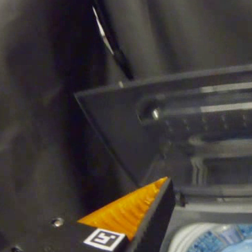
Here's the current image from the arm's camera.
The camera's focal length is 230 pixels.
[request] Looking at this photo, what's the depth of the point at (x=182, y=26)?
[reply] 36.0 centimeters
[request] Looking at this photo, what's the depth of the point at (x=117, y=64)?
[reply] 45.2 centimeters
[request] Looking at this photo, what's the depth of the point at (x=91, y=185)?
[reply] 38.7 centimeters
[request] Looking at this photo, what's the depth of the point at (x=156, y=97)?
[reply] 23.4 centimeters
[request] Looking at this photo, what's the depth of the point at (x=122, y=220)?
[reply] 10.7 centimeters
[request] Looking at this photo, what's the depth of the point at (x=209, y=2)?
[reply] 30.7 centimeters
